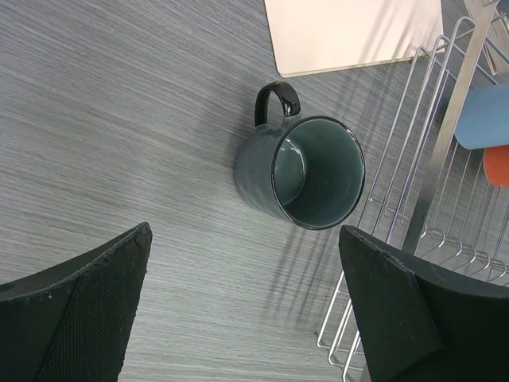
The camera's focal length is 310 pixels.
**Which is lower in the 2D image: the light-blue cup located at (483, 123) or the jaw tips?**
The jaw tips

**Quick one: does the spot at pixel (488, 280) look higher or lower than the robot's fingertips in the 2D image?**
Lower

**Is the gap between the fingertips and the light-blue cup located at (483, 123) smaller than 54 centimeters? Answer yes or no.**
Yes

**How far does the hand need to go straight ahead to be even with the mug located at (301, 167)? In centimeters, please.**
14.8 centimeters

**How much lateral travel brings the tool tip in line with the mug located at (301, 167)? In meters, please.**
0.053 meters to the right

